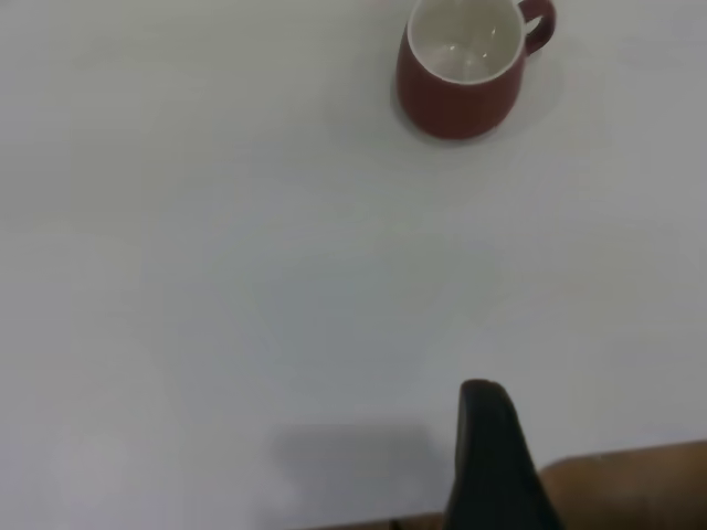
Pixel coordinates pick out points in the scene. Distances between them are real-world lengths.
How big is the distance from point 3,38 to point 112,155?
14.7 centimetres

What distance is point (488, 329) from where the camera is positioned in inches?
19.37

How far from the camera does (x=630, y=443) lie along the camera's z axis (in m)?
0.470

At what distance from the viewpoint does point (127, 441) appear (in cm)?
49.0

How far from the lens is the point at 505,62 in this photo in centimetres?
49.1

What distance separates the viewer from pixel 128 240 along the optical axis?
52.3 cm

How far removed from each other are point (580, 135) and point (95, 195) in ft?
1.239

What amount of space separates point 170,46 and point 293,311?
24.5cm

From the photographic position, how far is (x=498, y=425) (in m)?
0.104

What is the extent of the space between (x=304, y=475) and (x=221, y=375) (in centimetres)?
9.3

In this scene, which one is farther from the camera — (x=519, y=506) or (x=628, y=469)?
(x=628, y=469)

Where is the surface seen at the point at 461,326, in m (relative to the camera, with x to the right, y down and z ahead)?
(0.073, 0.039, 0.494)

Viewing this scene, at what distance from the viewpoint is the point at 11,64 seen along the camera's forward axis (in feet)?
1.843

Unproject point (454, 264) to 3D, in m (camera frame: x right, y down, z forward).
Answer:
(0.070, -0.006, 0.504)

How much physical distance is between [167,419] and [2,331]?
144mm

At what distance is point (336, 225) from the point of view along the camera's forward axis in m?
0.516

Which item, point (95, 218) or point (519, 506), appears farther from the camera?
point (95, 218)

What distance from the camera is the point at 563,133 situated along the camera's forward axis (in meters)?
0.522

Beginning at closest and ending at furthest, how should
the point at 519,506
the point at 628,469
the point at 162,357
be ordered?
the point at 519,506 < the point at 628,469 < the point at 162,357

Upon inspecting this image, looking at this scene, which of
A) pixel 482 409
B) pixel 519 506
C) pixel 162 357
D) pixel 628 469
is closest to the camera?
pixel 519 506

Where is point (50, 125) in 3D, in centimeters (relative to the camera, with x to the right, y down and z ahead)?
(-24.9, -11.9, 54.8)

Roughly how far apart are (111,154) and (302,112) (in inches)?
6.08

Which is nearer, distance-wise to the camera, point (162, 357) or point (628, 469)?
point (628, 469)
